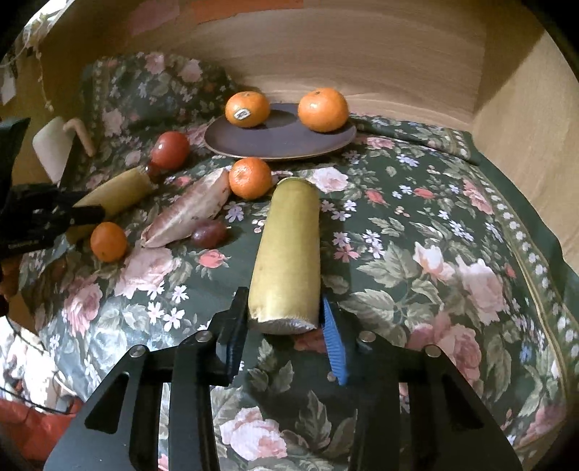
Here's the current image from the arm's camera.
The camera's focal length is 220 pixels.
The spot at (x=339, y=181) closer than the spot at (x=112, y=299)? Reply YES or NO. NO
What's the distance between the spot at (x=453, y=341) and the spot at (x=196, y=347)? 13.5cm
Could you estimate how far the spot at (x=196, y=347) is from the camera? 6.8cm
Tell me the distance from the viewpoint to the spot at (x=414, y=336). 9.9cm
